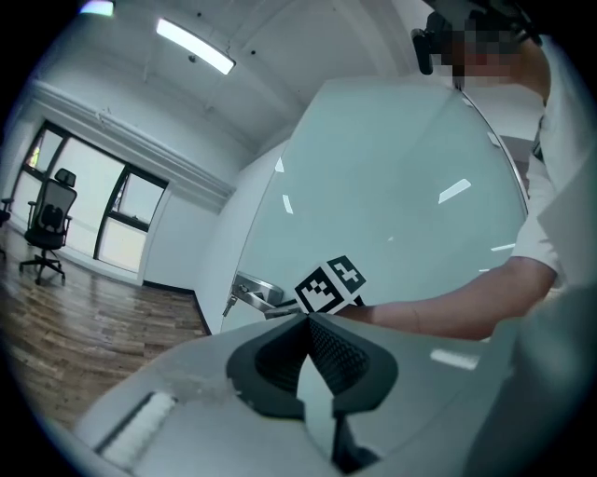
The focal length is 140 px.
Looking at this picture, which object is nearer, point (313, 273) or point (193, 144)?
point (313, 273)

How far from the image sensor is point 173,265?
179.4 cm

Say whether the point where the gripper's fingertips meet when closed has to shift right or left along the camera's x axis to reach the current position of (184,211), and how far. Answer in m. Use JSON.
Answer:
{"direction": "left", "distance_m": 1.877}

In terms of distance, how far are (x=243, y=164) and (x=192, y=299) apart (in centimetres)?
259.5

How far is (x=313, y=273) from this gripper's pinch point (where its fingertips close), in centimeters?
7.3

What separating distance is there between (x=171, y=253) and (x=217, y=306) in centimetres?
137.1

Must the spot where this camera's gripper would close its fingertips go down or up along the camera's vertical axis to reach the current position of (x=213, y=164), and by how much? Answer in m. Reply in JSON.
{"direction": "up", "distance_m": 1.346}

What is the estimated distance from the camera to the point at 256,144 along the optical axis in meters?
2.46

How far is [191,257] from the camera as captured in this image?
2017 mm

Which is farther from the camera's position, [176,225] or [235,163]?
[235,163]

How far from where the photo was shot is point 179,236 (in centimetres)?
183.5

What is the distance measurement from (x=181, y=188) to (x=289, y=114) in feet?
6.63

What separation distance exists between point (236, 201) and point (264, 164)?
636 millimetres

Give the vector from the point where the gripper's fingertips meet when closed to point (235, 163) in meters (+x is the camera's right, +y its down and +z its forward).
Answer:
(-1.232, -1.486, 2.183)

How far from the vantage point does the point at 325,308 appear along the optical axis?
0.539ft

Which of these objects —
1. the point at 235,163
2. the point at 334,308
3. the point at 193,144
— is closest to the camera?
the point at 334,308

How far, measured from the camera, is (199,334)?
1.19 m

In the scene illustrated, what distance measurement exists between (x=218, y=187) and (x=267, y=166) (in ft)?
3.60

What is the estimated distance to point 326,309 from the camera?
16.3 centimetres

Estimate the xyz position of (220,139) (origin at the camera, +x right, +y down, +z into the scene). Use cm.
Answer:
(-143.4, -180.0, 198.5)

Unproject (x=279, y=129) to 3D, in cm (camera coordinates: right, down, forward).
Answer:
(-38.8, -194.7, 209.3)

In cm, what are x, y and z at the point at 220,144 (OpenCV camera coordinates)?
(-142.8, -169.4, 201.3)

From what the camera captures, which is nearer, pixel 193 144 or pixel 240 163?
pixel 193 144

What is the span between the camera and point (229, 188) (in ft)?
6.78

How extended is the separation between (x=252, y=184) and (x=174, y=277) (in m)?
1.96

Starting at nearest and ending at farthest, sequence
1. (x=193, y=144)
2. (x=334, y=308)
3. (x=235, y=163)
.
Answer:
(x=334, y=308) → (x=193, y=144) → (x=235, y=163)

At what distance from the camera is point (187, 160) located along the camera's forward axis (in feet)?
4.74
